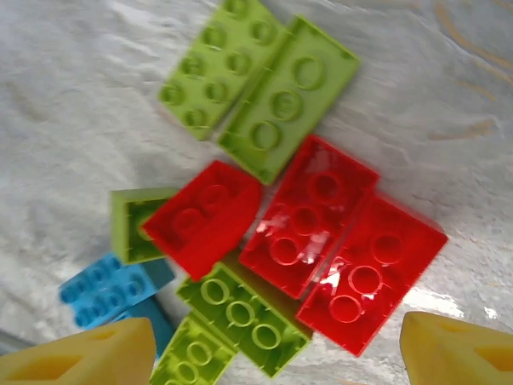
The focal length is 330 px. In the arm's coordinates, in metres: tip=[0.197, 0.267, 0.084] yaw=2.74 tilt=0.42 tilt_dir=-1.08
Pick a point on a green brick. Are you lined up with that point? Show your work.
Green brick: at (242, 319)
Where the gripper would land: (314, 269)
Offset right in the picture ≈ -0.036 m
Offset up in the picture ≈ -0.030 m
Picture right, in the arm's axes = (cos(yaw), sin(yaw)) = (cos(2.74), sin(2.74)) = (-0.920, 0.391)
Picture up, in the arm's axes = (-sin(yaw), cos(yaw)) = (-0.391, -0.920)
Move = offset right × picture right + offset up × picture up = -0.036 × (-0.920, 0.391) + (-0.030) × (-0.391, -0.920) = (0.045, 0.014) m
Target = tip + move = (0.197, 0.267) + (0.045, 0.014) = (0.242, 0.281) m
Length of the move = √(0.045² + 0.014²) = 0.047 m
Lined up (within 0.02 m)? 0.047 ≥ 0.02, so no
